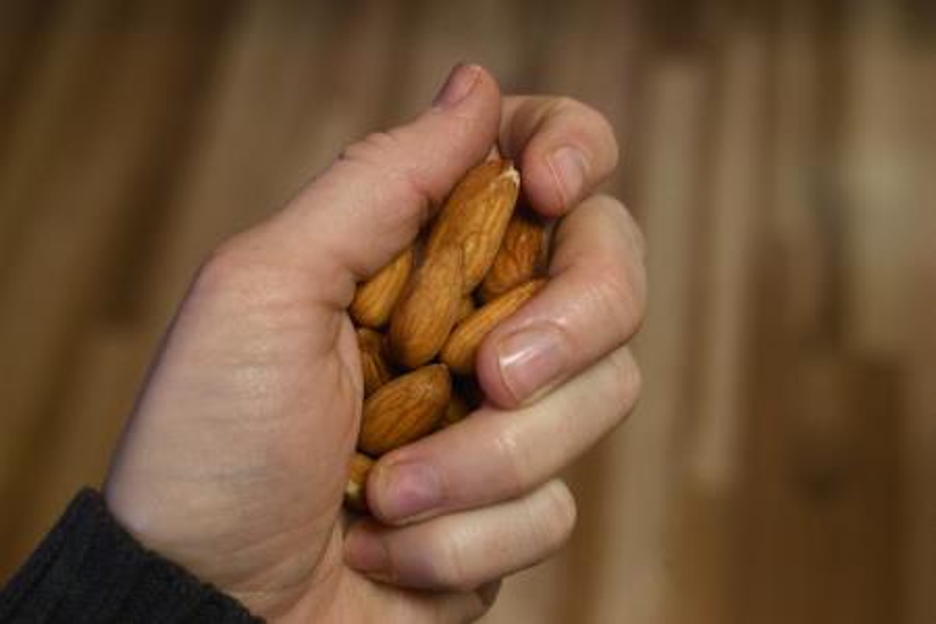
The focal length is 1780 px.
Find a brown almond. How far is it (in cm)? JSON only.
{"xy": [477, 217], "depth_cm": 30.0}
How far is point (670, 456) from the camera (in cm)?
44.3
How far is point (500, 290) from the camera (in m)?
0.309
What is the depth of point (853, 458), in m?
0.444
